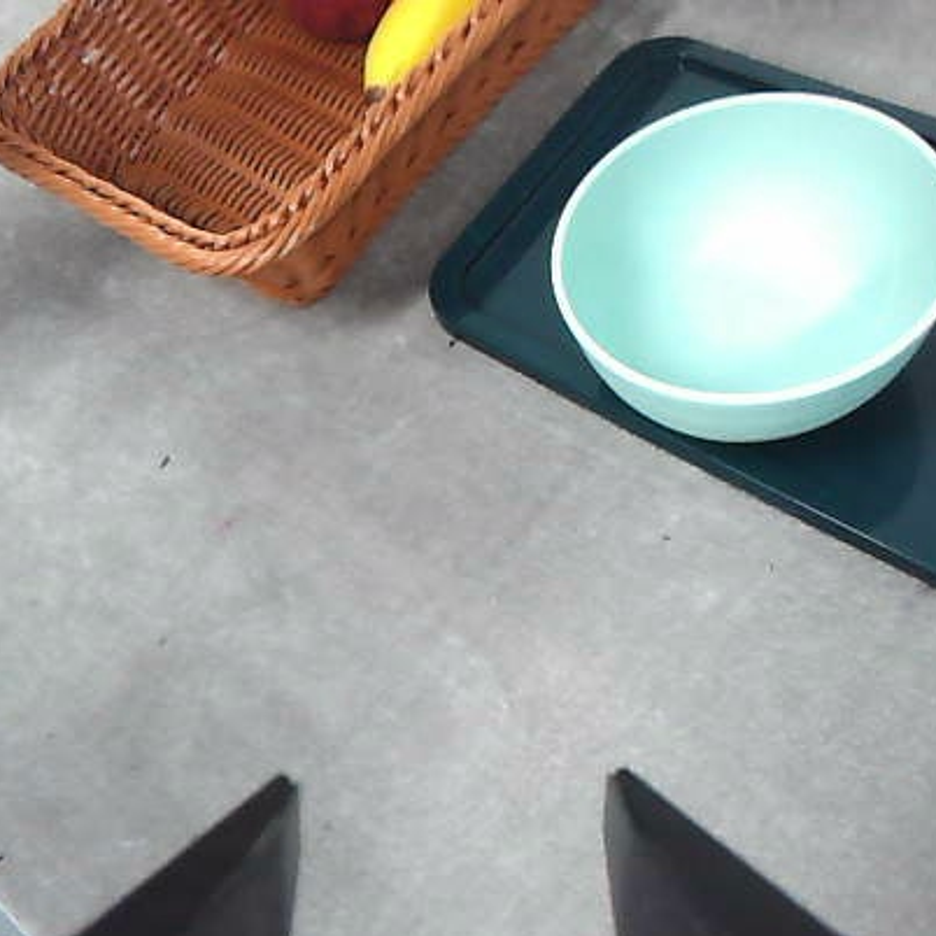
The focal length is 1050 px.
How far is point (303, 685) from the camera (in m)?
0.352
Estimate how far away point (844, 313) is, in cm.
35.5
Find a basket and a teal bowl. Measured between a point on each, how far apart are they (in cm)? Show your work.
Basket: pixel (203, 126), depth ≈ 48.2 cm
Teal bowl: pixel (762, 254), depth ≈ 37.2 cm
Difference in the image plane ≈ 24.0 cm
Depth difference = 48.2 - 37.2 = 11.0 cm
Total distance = √(difference in the image plane² + depth difference²) = √(24.0² + 11.0²) = 26.4 cm
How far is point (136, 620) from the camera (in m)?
0.381
